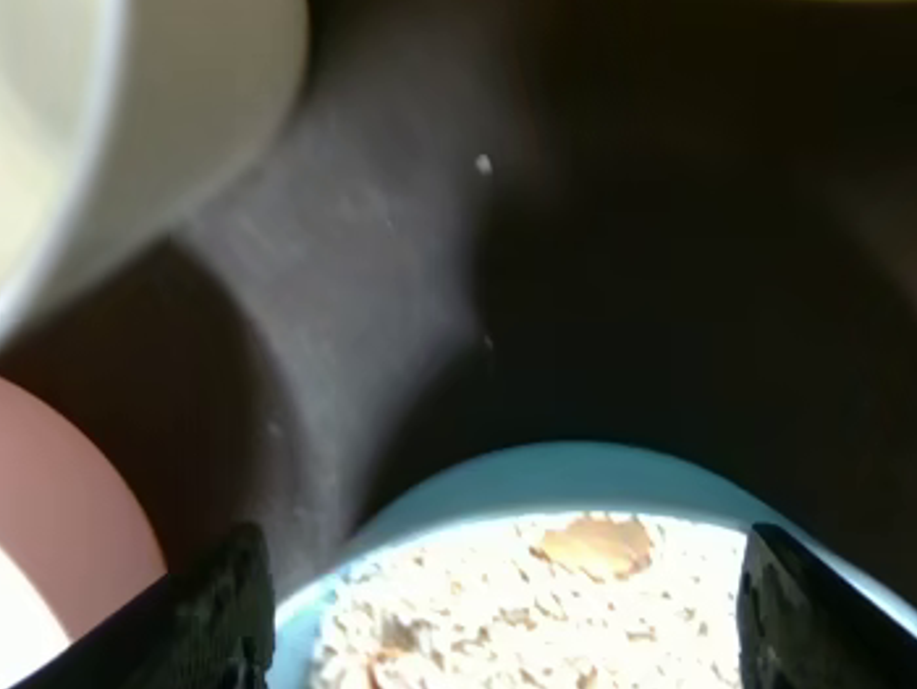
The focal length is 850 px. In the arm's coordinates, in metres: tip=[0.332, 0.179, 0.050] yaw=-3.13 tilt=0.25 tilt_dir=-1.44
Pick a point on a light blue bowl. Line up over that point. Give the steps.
Light blue bowl: at (569, 475)
Spot straight below the gripper: (506, 426)
Offset right in the image ≈ 0.011 m
Offset up in the image ≈ -0.006 m
Image right, in the arm's axes = (cos(yaw), sin(yaw)) = (cos(-3.13), sin(-3.13)) = (-1.000, -0.012)
Image up, in the arm's axes = (-sin(yaw), cos(yaw)) = (0.012, -1.000)
Move = offset right * image right + offset up * image up = 0.011 * (-1.000, -0.012) + (-0.006) * (0.012, -1.000) = (-0.011, 0.006) m
New position = tip + move = (0.332, 0.179) + (-0.011, 0.006) = (0.321, 0.185) m
Length of the move = sqrt((-0.011)^2 + 0.006^2) = 0.013 m
Already lined up (within 0.02 m)? 0.013 < 0.02, so yes
